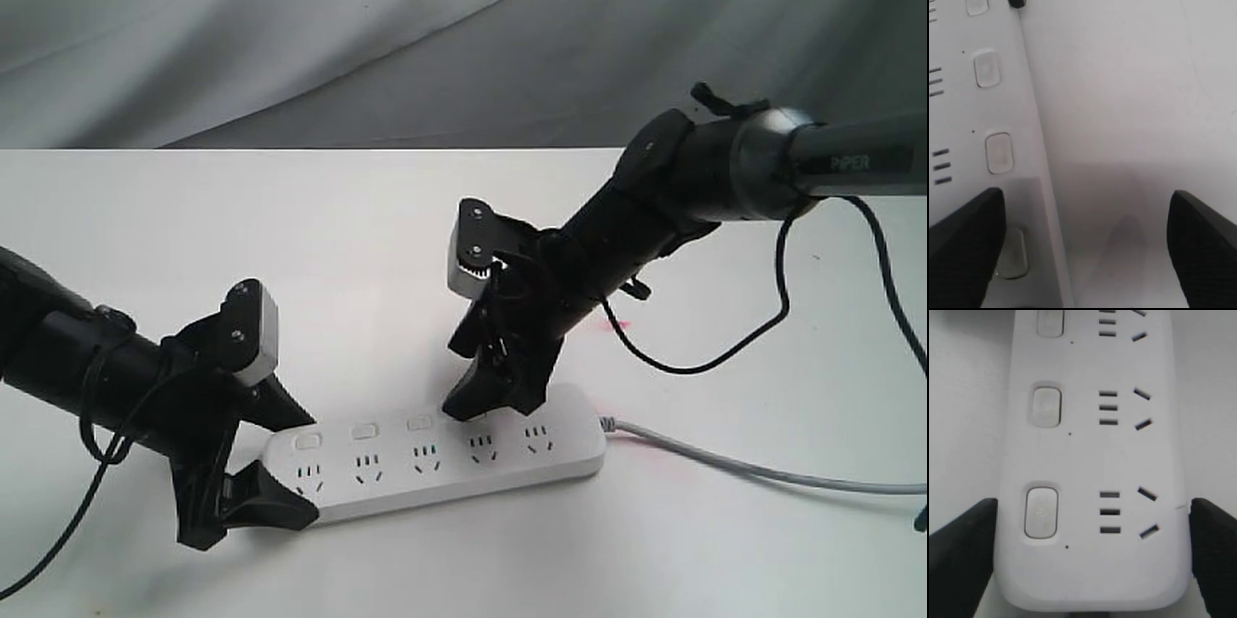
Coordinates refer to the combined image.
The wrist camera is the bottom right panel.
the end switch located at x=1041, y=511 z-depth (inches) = 4.5
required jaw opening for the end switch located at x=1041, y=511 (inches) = 0.4
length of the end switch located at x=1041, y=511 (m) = 0.018
